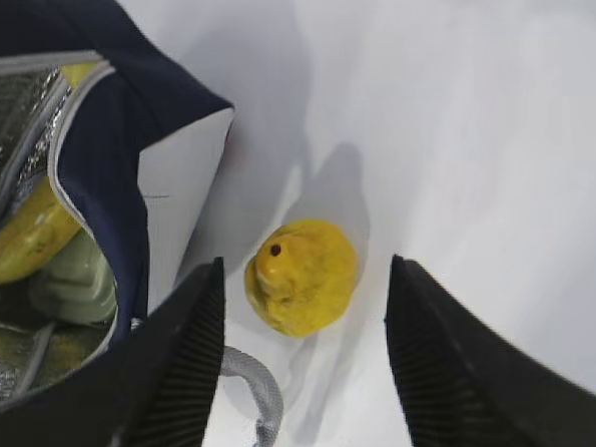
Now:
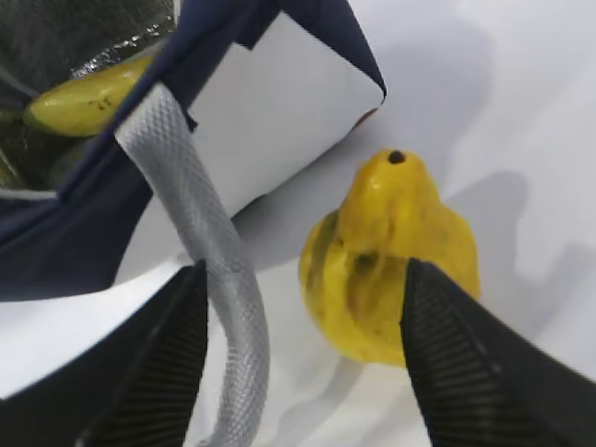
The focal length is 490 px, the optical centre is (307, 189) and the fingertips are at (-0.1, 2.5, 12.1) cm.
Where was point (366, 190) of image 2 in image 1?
[268, 273]
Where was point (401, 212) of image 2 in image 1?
[293, 275]
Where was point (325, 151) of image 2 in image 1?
[214, 171]
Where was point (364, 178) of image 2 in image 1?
[263, 267]
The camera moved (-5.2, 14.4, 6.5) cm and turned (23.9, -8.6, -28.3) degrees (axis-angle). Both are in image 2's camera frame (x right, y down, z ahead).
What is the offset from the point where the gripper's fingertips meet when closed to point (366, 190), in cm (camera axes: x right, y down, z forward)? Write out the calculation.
Match in image 1: (268, 273)
Lens distortion: small
Without the rotation = (268, 273) rotated by (-23.9, 8.6, 28.3) degrees = (243, 487)
Parallax in y = 487 - 190 = 297 px
Pixels from centre = 487 - 189 = 298 px
Depth = (focal length × move down - pixels from centre × move ahead) / parallax = (490 × 14.4 - 298 × 6.5) / 297 = (7056 - 1937) / 297 = 5119 / 297 = 17.2 cm
Right of the camera = (x - centre x) × depth / focal length = (366 - 307) × 17.2 / 490 = 2.1 cm
Down from the camera = (y - centre y) × depth / focal length = (190 - 189) × 17.2 / 490 = 0.0 cm
Offset = (right, down, depth) - fingertips = (2.1, 0.0, 17.2) - (-0.1, 2.5, 12.1) = (2.2, -2.5, 5.1) cm
Would the fingertips close on that exact spot? no
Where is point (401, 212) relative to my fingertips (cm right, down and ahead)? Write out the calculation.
Match in image 1: (293, 275)
Lens distortion: small
Without the rotation = (293, 275) rotated by (-23.9, 8.6, 28.3) degrees = (266, 506)
Parallax in y = 506 - 212 = 294 px
Pixels from centre = 506 - 189 = 317 px
Depth = (focal length × move down - pixels from centre × move ahead) / parallax = (490 × 14.4 - 317 × 6.5) / 294 = (7056 - 2060.5) / 294 = 4995.5 / 294 = 17.0 cm
Right of the camera = (x - centre x) × depth / focal length = (401 - 307) × 17.0 / 490 = 3.3 cm
Down from the camera = (y - centre y) × depth / focal length = (212 - 189) × 17.0 / 490 = 0.8 cm
Offset = (right, down, depth) - fingertips = (3.3, 0.8, 17.0) - (-0.1, 2.5, 12.1) = (3.4, -1.7, 4.9) cm
Would the fingertips close on that exact spot? no
